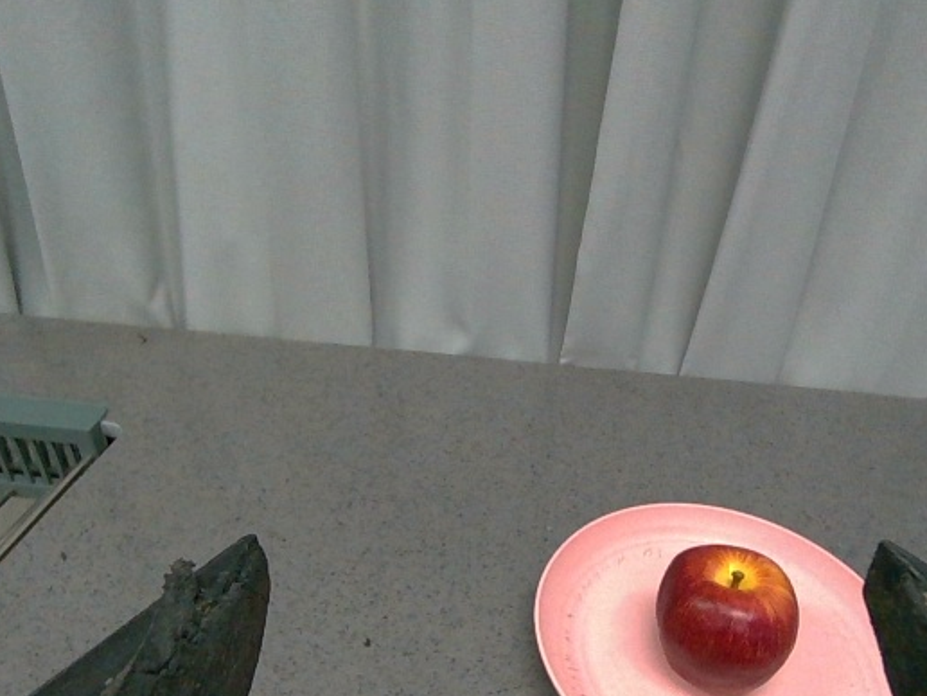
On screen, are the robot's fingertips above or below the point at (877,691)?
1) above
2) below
1
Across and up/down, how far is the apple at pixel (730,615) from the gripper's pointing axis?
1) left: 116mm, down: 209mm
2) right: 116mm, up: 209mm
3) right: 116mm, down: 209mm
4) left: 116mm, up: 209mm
3
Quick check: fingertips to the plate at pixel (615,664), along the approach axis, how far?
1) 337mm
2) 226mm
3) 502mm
2
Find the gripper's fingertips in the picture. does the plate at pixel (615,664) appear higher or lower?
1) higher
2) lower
2
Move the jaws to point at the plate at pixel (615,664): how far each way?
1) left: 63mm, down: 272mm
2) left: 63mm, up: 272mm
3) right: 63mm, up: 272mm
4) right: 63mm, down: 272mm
4
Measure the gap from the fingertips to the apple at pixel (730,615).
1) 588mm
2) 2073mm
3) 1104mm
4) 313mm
4
